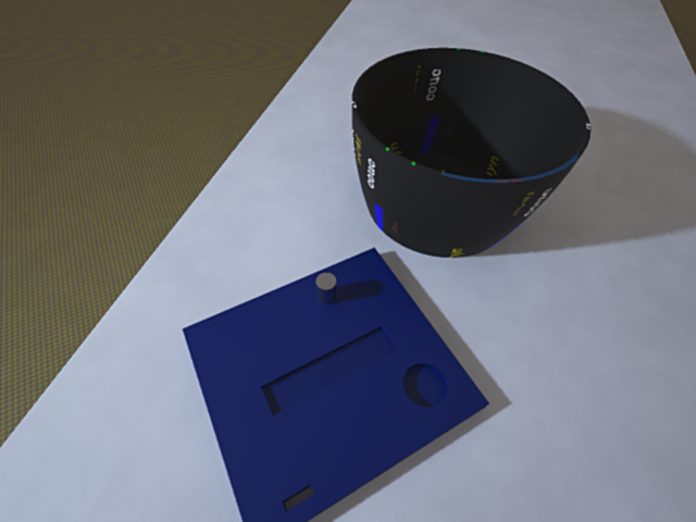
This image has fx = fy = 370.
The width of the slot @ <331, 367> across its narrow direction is 20 millimetres.
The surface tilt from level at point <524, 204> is 84°.
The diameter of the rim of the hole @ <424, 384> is 28 millimetres.
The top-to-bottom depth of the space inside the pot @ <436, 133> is 98 millimetres.
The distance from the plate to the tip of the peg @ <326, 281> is 22 millimetres.
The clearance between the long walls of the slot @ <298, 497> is 5 millimetres.
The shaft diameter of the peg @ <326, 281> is 14 millimetres.
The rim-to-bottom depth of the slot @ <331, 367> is 4 millimetres.
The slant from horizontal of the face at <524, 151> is 78°.
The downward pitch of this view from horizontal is 54°.
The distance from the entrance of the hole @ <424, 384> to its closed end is 7 millimetres.
